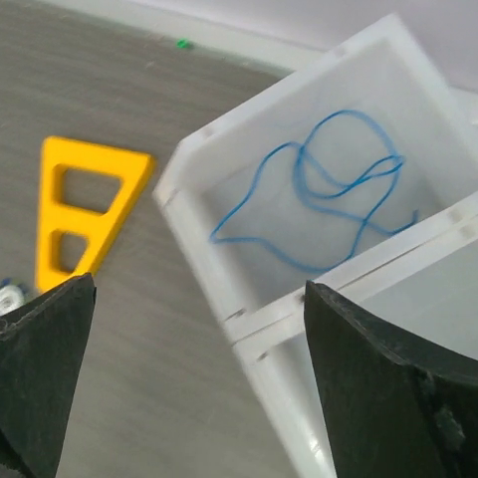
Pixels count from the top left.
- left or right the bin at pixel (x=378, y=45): right
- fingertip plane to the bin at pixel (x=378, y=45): 157 mm
